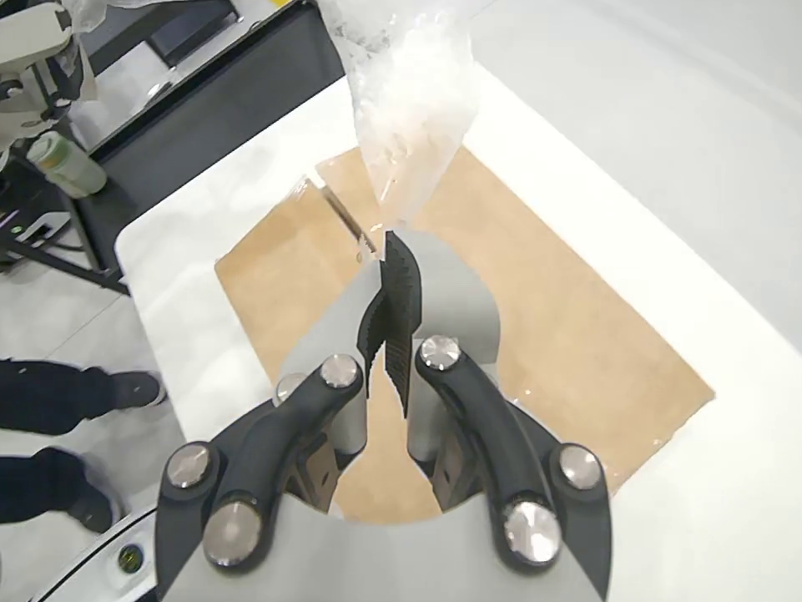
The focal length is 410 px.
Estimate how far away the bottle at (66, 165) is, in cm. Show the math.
True span ≈ 8.8 cm
Endpoints: (51, 181), (82, 149)
Apparent span = √((82 - 51)² + (181 - 149)²) = 45 px
Distance from the camera = focal length · true span / apparent span = 410 · 8.8 / 45 = 80.2 cm
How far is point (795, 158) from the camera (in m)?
1.013
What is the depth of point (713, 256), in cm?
97.0
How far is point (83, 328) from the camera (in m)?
1.203
